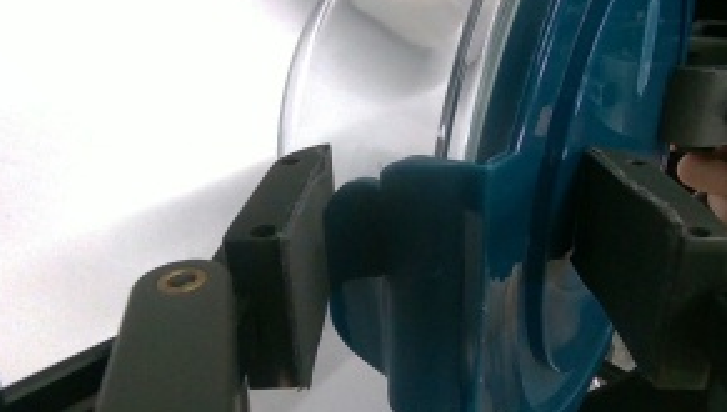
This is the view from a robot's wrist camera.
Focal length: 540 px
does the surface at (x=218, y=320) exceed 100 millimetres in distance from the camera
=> no
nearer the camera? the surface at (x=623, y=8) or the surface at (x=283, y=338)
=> the surface at (x=283, y=338)
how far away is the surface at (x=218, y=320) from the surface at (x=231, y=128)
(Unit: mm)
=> around 150 millimetres
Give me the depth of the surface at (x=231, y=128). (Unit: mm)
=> around 209 millimetres
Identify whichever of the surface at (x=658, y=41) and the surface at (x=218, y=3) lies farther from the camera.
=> the surface at (x=218, y=3)
